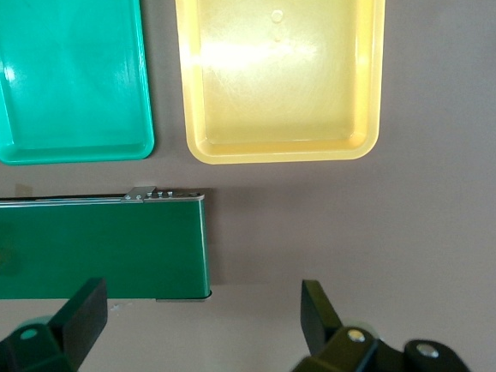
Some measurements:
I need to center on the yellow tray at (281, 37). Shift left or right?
right
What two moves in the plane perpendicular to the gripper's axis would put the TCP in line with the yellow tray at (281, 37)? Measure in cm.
8.5 centimetres to the right / 20.3 centimetres up
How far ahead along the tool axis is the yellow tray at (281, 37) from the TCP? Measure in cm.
around 31.3 centimetres
